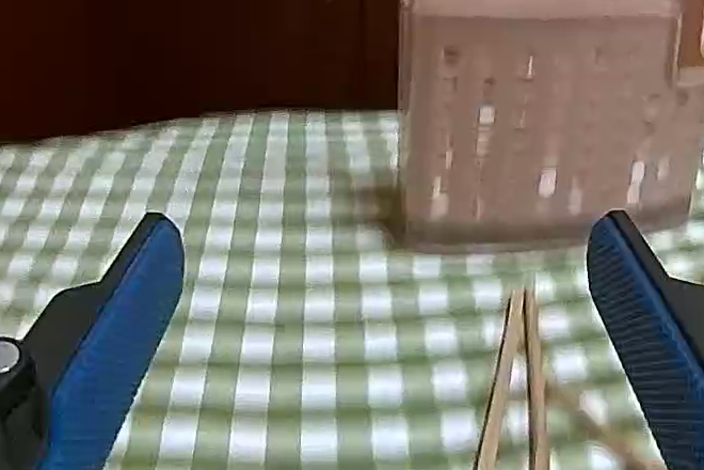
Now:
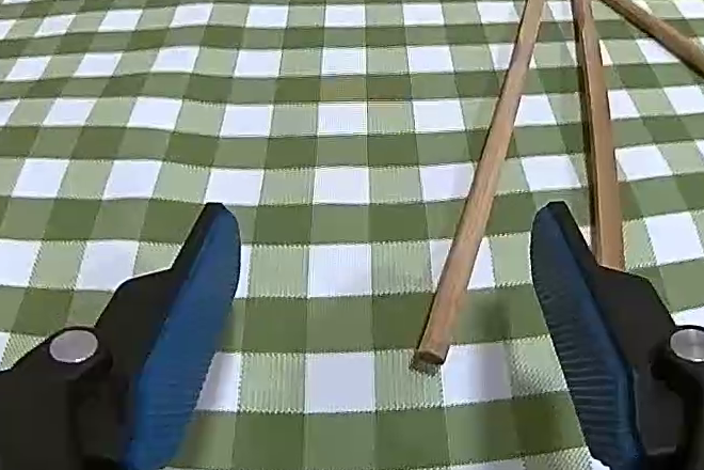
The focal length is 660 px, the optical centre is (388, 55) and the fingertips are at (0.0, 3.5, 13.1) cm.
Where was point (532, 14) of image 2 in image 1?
[491, 434]
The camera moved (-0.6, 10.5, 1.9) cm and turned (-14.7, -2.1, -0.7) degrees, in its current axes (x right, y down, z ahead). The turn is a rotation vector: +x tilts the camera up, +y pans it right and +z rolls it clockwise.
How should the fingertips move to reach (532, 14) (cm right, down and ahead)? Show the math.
In image 1: (491, 434)
Lens distortion: too large to triangulate
Depth ~ 24.3 cm
Right of the camera = (x - centre x) * depth / focal length = (532 - 388) * 24.3 / 660 = 5.3 cm
Down from the camera = (y - centre y) * depth / focal length = (14 - 55) * 24.3 / 660 = -1.5 cm
From the fingertips = (right, down, depth) - fingertips = (5.3, -1.5, 24.3) - (0.0, 3.5, 13.1) = (5.3, -5.0, 11.2) cm
Between the fingers? no
